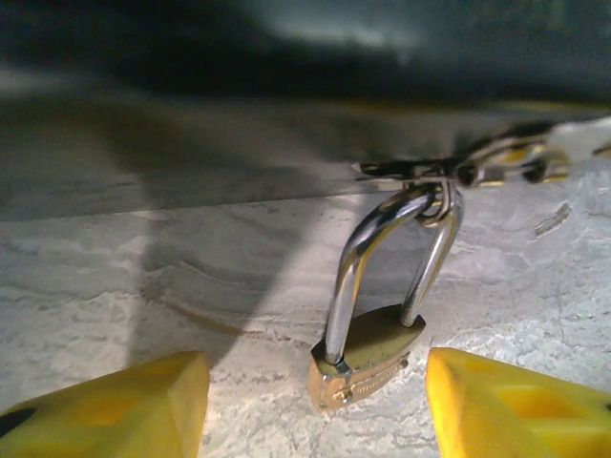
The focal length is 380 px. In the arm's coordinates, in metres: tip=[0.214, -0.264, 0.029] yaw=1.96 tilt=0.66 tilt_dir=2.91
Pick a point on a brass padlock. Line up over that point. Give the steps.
Brass padlock: pixel (361, 352)
Going straight down, the gripper lands at: (315, 370)
Error right in the image ≈ 0.008 m
Error up in the image ≈ 0.006 m
Image right, in the arm's axes = (cos(yaw), sin(yaw)) = (cos(1.96), sin(1.96)) = (-0.379, 0.925)
Image up, in the arm's axes = (-sin(yaw), cos(yaw)) = (-0.925, -0.379)
Move = error right × image right + error up × image up = 0.008 × (-0.379, 0.925) + 0.006 × (-0.925, -0.379) = (-0.009, 0.005) m
Target = tip + move = (0.214, -0.264) + (-0.009, 0.005) = (0.205, -0.259) m
Length of the move = √((-0.009)² + 0.005²) = 0.010 m
Lined up before the move (within 0.02 m)? 0.010 < 0.02, so yes
